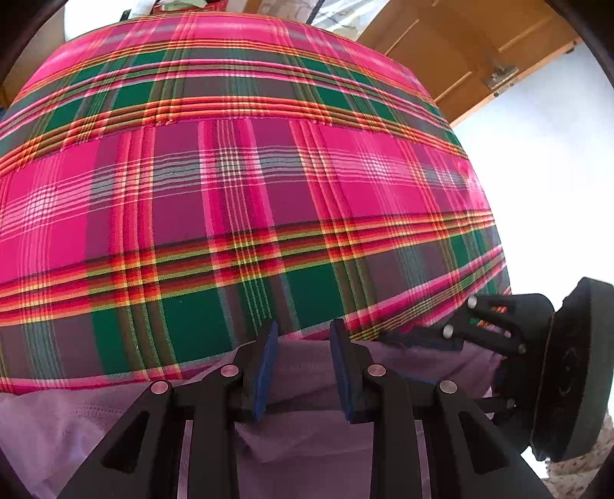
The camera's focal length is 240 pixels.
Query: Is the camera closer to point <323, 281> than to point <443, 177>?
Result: yes
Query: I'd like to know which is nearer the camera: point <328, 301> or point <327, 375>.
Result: point <327, 375>
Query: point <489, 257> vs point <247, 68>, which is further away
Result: point <489, 257>
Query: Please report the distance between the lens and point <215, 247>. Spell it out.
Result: fifteen centimetres
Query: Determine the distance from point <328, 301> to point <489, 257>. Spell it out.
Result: thirty-four centimetres
